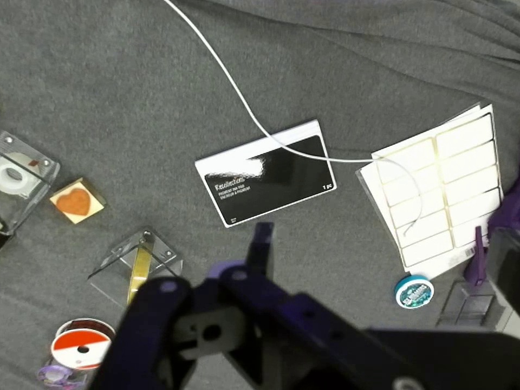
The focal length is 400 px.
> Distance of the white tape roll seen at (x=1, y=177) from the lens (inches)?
21.2 inches from the camera.
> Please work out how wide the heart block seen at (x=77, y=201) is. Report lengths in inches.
I'd put it at 2.1 inches.
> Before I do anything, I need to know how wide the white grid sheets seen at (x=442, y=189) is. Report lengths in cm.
Close to 22.6 centimetres.
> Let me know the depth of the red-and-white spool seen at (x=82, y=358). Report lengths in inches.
Maybe 27.9 inches.
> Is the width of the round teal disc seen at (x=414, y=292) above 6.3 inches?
no
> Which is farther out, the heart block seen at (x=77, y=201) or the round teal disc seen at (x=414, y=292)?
It would be the round teal disc.
